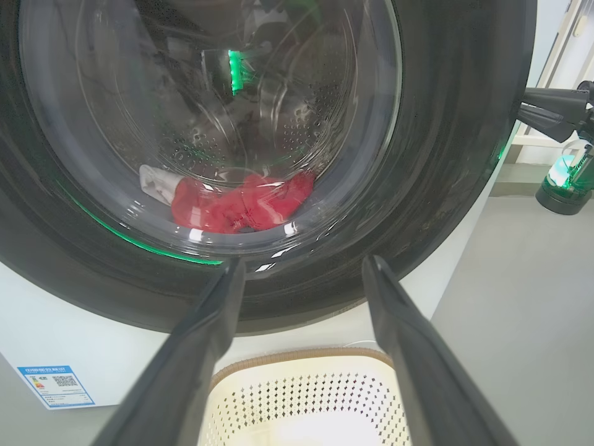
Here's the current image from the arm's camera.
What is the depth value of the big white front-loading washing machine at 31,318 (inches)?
12.6 inches
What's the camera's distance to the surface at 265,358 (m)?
0.392 meters
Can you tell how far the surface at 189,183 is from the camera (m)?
0.345 meters
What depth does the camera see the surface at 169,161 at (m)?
0.332 meters
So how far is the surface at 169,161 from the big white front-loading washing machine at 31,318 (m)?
0.224 meters
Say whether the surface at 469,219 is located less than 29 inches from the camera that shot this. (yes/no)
Yes
